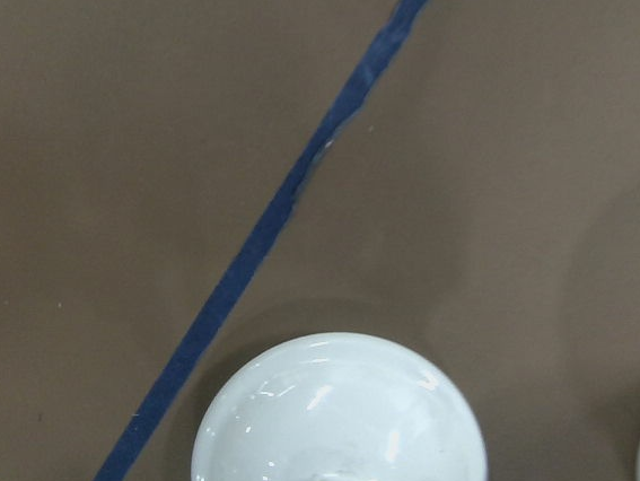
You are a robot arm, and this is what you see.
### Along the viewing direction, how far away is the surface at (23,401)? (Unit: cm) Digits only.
20.6

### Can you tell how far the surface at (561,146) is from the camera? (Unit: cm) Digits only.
19.1

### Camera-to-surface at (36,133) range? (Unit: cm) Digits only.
19.7

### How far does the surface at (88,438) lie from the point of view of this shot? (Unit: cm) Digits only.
20.6

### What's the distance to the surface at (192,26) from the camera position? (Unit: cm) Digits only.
19.1

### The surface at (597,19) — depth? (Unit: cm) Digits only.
18.7

